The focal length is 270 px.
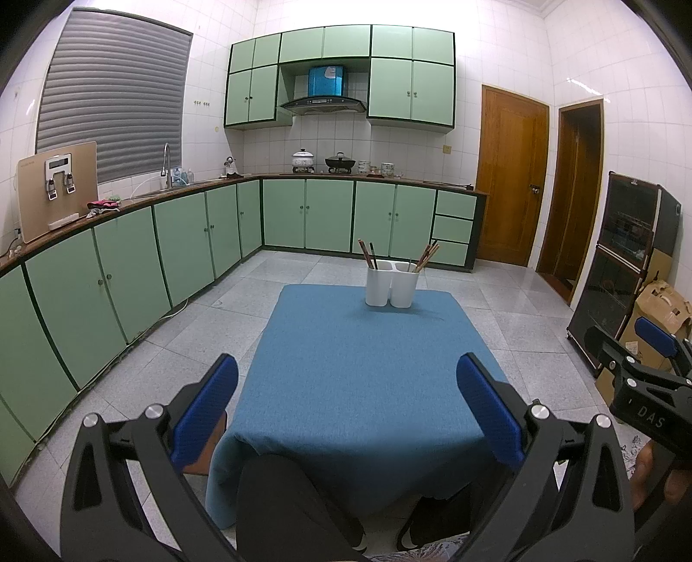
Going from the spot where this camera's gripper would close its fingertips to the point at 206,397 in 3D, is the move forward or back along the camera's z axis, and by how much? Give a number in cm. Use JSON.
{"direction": "back", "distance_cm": 4.6}

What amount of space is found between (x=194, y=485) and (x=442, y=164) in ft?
10.20

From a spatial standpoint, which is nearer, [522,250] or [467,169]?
[467,169]

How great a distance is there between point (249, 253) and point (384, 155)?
1.71 m

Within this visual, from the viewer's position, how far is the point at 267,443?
1.244ft

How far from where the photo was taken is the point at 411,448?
38.3cm

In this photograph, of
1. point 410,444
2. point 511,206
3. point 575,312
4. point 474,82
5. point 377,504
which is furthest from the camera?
point 511,206

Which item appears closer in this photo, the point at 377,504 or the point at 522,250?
the point at 377,504

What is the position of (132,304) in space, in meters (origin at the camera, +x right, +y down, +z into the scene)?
(-1.196, 0.113, 1.126)

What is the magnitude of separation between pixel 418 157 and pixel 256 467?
2.86 metres

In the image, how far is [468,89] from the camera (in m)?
2.06

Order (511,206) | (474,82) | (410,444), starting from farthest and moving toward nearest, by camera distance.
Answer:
(511,206)
(474,82)
(410,444)

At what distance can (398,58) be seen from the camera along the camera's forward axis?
67.99 inches

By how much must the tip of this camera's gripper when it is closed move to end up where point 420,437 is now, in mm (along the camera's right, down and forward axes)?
(127, 233, 265)

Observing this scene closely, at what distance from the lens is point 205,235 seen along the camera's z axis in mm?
1717

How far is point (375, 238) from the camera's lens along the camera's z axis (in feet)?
8.01

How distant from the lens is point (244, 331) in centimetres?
143.7

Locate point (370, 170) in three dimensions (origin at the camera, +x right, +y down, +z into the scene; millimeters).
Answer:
(221, -1075, 2350)

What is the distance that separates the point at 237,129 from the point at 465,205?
2.60 metres

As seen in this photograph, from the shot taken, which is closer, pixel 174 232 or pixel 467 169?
pixel 174 232

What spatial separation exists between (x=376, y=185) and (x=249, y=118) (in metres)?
1.51

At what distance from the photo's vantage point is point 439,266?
2.43 meters

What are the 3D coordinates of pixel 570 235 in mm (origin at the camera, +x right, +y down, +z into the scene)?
(2625, -573, 2279)

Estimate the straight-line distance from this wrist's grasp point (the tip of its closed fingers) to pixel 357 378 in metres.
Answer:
0.43

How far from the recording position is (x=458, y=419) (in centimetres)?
42.4

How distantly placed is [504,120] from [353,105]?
1.66m

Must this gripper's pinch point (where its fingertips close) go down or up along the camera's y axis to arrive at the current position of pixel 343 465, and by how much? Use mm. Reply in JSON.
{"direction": "down", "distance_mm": 280}
